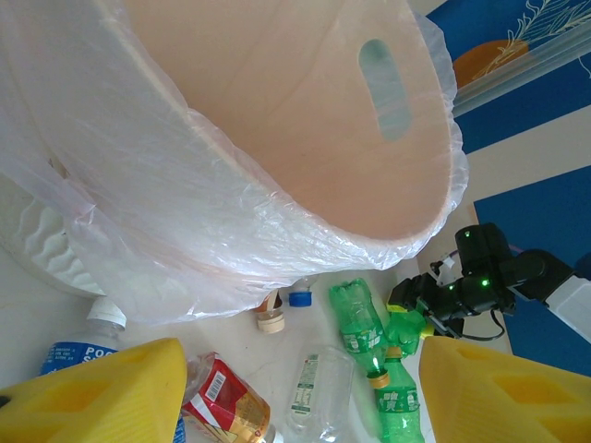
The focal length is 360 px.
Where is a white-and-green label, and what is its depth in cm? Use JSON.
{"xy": [300, 406], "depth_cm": 43.5}
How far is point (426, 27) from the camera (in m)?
0.275
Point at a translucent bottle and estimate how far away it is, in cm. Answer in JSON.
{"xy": [319, 401], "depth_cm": 43.0}
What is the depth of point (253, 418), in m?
0.350
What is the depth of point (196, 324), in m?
0.401
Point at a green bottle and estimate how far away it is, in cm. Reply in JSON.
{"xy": [360, 325], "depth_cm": 52.5}
